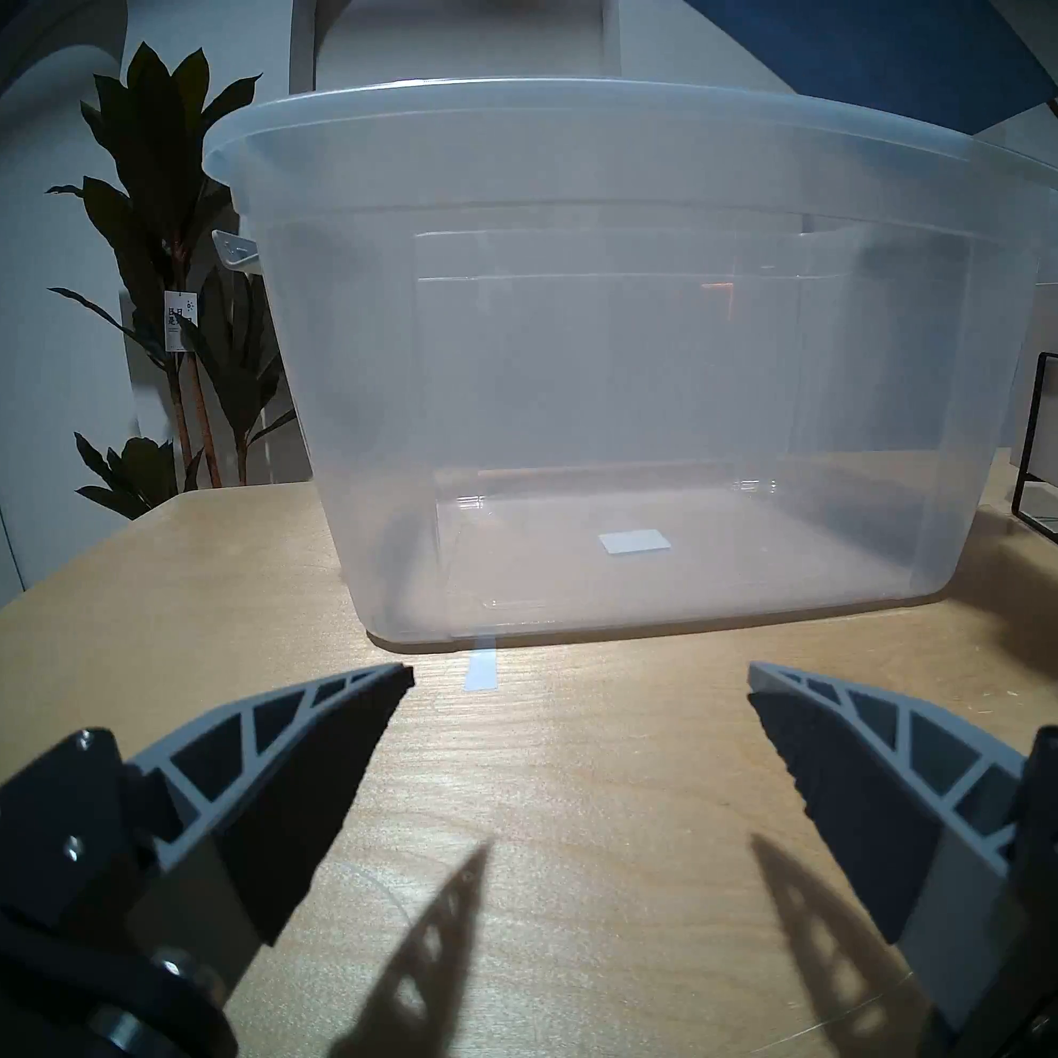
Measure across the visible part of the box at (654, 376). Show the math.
Actual size ≈ 23.3 cm
Opposite edges: (634, 81), (672, 630)
Size in pixels = √((672 − 634)² + (630 − 81)²) = 550 px
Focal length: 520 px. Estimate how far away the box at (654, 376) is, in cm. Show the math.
Depth = focal length × actual size ÷ size in pixels = 520 × 23.3 ÷ 550 = 22.0 cm
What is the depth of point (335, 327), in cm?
18.7
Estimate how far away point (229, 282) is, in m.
1.038
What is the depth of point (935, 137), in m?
0.165
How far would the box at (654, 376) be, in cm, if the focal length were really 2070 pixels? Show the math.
Depth = focal length × actual size ÷ size in pixels = 2070 × 23.3 ÷ 550 = 87.7 cm
